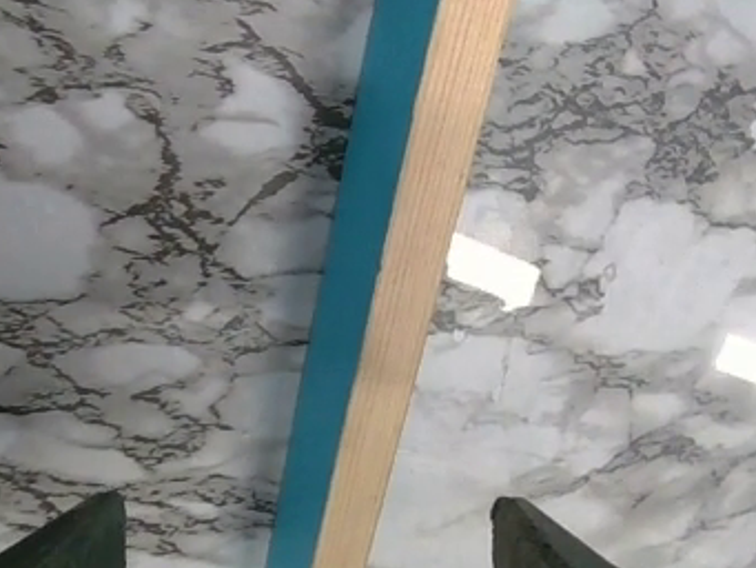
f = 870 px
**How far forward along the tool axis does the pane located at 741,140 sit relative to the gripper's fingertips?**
The pane located at 741,140 is 10.3 centimeters ahead.

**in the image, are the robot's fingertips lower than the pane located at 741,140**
Yes.

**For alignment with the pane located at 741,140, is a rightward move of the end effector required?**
yes

